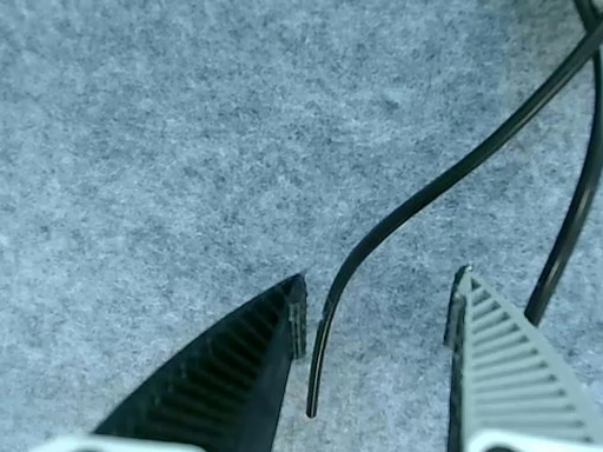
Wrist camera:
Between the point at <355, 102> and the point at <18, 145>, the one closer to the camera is the point at <355, 102>.
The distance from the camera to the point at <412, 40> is 12.4 cm.
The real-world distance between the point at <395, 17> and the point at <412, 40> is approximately 0.7 cm.
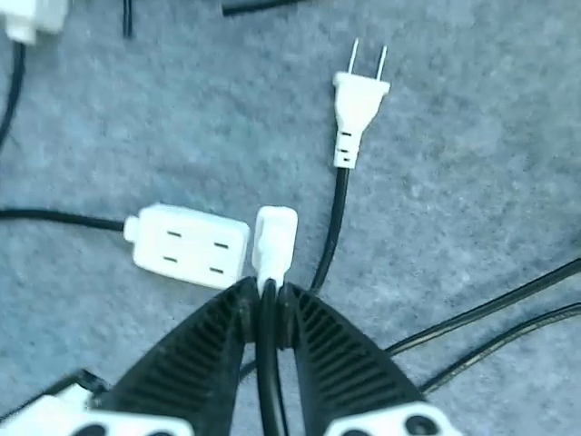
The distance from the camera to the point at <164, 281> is 20.6 cm.
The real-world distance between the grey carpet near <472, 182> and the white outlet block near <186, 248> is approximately 13.2 cm.
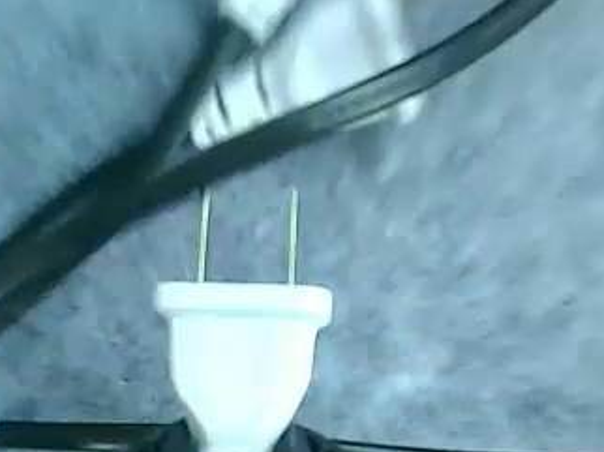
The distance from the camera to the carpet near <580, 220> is 14.9 cm.
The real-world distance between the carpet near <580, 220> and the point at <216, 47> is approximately 6.9 cm.
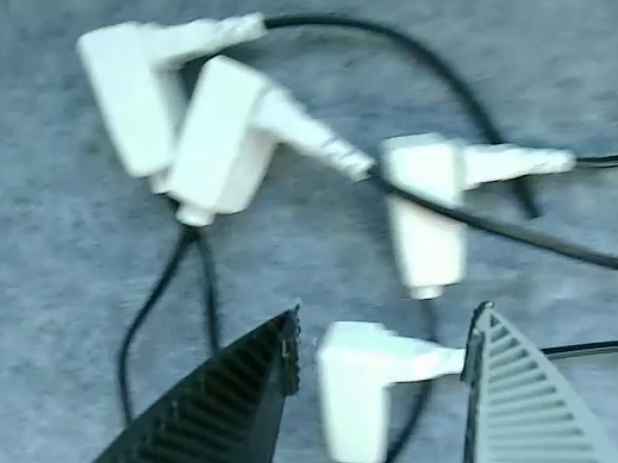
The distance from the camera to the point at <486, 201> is 19.6 cm.
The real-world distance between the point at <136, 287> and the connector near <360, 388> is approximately 10.5 cm.
